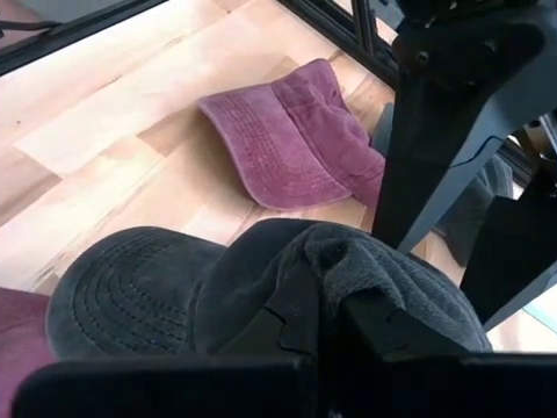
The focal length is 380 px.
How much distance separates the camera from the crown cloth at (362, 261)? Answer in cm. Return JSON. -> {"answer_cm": 8.9}
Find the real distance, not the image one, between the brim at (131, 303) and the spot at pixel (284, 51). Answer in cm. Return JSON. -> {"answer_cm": 42.2}
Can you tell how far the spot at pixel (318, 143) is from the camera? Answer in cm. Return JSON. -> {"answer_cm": 34.6}
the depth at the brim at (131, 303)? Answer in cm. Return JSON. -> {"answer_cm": 15.1}
